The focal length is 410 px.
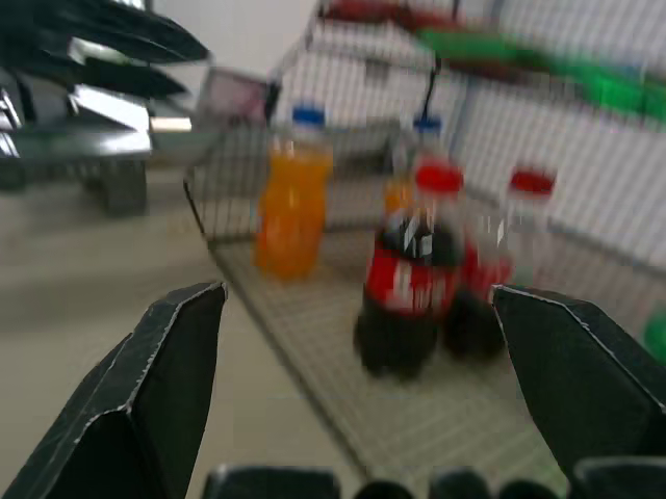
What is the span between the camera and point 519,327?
9.1 centimetres

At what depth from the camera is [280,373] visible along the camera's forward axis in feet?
0.96

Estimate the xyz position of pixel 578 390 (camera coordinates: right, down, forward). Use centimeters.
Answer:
(4.4, 2.5, 7.1)

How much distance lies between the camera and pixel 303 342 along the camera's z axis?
323 millimetres

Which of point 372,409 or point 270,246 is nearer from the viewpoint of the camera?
point 372,409

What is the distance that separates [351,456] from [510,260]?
0.561 feet

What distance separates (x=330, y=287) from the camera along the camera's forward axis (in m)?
0.40

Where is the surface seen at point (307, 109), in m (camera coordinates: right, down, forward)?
(-0.017, -0.118, 0.345)

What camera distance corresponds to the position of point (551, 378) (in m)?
0.08

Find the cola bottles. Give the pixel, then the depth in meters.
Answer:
(405,279), 0.268 meters

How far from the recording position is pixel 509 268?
294mm

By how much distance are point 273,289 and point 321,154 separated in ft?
0.43

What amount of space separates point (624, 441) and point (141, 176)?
0.48 meters

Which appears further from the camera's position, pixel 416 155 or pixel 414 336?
pixel 416 155

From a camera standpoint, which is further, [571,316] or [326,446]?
[326,446]

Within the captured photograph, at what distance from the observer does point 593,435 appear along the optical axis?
0.223 feet

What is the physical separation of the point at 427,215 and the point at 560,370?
19.2cm

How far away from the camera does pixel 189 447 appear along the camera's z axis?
0.07 metres
